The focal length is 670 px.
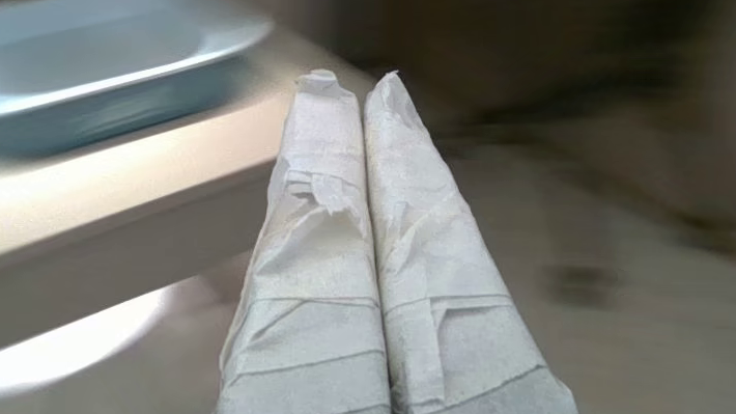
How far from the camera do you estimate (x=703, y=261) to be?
198.4 centimetres

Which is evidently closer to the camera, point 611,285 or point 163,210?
point 163,210

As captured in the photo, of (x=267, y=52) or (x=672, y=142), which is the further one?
(x=672, y=142)

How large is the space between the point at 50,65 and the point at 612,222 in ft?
5.680

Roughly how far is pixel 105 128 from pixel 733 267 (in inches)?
72.78

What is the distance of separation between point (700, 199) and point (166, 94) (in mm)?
1797

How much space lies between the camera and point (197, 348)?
0.851 m

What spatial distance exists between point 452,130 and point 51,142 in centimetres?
191.6

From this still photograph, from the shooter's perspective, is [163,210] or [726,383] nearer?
[163,210]

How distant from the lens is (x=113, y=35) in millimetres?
861

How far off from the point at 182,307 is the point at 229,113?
273 mm

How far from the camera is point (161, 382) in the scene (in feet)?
2.624

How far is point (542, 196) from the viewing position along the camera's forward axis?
7.129 feet

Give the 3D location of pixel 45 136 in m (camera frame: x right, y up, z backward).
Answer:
(-0.317, 0.069, -0.628)

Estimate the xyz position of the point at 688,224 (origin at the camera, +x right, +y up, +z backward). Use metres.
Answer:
(0.938, -0.047, -2.088)

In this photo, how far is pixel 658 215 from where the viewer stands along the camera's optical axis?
2131mm

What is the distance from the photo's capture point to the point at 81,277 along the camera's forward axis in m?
0.565

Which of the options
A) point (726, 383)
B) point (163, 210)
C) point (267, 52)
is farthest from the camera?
point (726, 383)

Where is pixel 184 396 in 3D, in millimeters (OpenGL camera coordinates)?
(-229, -234, -831)

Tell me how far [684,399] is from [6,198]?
5.058 feet

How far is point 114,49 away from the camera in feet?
2.704

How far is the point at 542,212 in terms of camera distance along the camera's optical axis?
211.9cm

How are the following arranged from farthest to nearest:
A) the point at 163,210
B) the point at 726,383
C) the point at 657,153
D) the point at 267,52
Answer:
the point at 657,153, the point at 726,383, the point at 267,52, the point at 163,210
